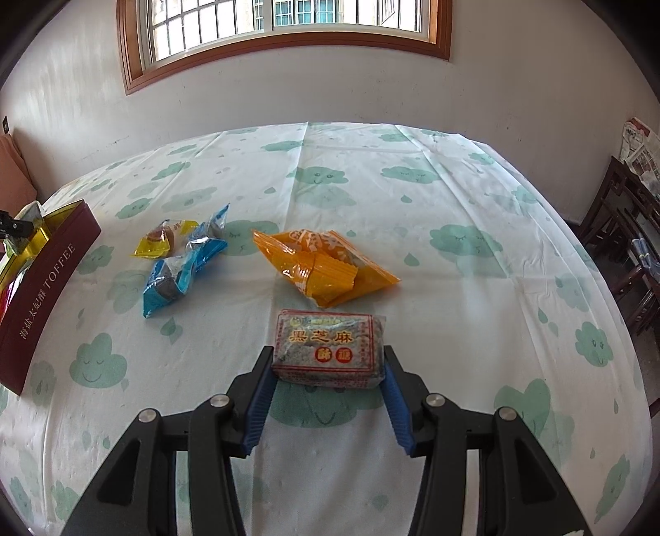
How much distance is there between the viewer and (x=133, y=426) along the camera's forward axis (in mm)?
54

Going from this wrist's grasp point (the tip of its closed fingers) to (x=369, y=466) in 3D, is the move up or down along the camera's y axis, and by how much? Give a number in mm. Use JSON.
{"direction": "down", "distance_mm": 45}

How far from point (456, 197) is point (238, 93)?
108.1 cm

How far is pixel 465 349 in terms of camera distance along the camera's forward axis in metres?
0.127

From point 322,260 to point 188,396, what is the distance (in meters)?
0.103

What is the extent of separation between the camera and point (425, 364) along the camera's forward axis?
123mm

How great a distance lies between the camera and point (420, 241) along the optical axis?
18.5 centimetres

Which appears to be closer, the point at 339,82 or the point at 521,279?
the point at 521,279

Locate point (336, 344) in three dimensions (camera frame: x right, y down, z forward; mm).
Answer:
(5, 25, 107)

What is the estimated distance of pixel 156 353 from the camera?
4.96 inches

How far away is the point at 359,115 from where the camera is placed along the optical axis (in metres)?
0.910

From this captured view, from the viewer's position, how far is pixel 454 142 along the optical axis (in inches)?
14.83

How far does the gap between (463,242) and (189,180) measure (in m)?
0.318

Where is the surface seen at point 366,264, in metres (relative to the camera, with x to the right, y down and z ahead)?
(0.023, -0.011, 0.140)

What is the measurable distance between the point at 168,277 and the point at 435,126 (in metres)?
1.215

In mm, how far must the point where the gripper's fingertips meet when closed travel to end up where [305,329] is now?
26

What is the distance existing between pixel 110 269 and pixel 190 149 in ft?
0.991

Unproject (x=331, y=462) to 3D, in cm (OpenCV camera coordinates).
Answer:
(0.3, 8.0, 9.3)

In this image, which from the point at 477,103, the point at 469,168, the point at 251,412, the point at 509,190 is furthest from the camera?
the point at 477,103

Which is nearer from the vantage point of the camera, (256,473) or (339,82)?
(256,473)

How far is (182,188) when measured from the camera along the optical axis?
261mm

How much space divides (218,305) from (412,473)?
0.144 metres

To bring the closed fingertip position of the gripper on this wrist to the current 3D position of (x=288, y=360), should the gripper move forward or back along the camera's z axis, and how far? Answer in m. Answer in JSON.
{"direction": "back", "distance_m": 0.026}

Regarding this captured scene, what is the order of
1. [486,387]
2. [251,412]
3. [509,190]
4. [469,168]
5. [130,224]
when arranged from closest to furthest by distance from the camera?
[251,412]
[486,387]
[130,224]
[509,190]
[469,168]

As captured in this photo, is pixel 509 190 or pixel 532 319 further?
pixel 509 190

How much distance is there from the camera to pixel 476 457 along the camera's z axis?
3.39 inches

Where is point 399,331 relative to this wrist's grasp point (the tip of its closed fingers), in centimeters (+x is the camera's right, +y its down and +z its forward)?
(4.1, -1.0, 0.7)
